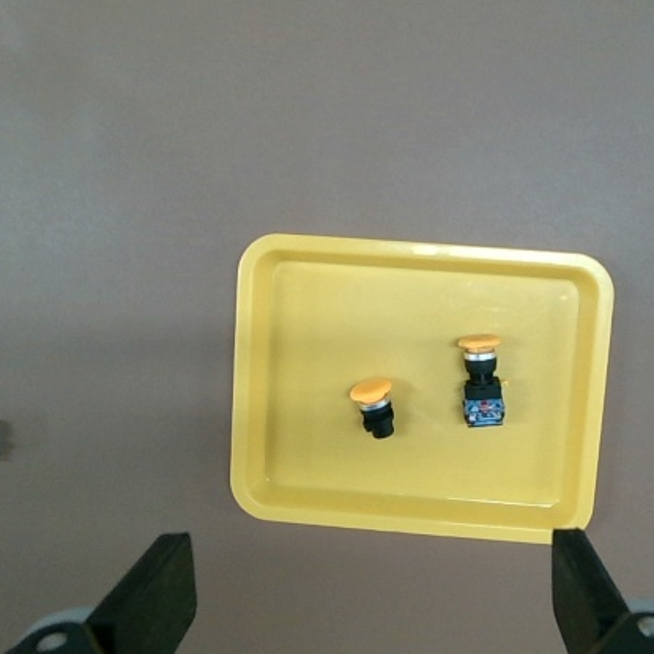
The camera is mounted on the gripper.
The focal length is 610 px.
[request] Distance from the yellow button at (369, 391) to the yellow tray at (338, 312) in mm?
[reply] Somewhere around 81 millimetres.
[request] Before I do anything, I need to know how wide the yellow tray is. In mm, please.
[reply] 332 millimetres or so.
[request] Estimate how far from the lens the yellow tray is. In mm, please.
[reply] Somewhere near 571 millimetres.
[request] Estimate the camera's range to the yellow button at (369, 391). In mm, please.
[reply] The camera is 546 millimetres from the yellow button at (369, 391).
